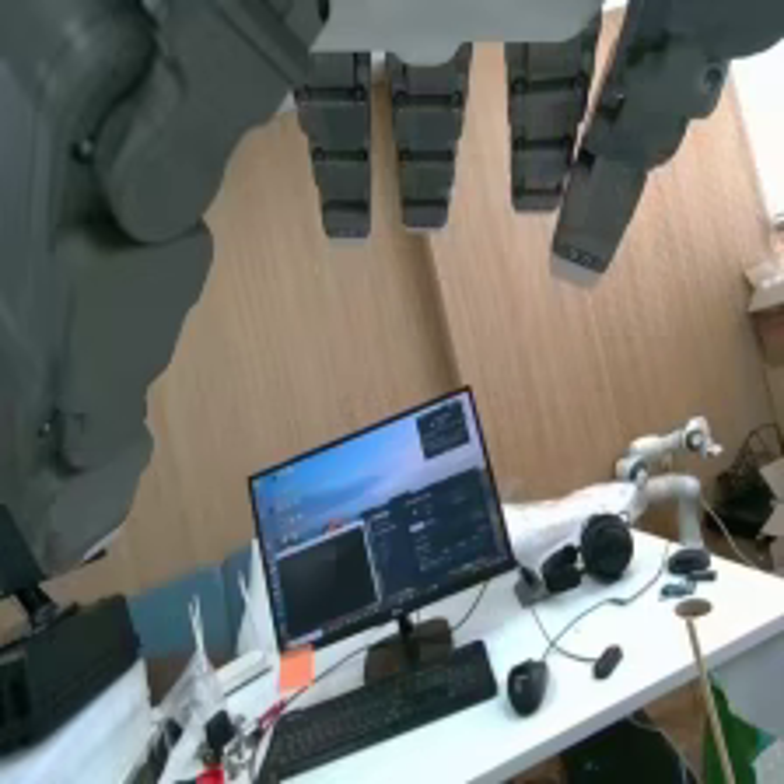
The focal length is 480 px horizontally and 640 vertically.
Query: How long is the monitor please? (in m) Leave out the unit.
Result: 0.531
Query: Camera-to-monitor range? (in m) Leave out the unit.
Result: 1.074
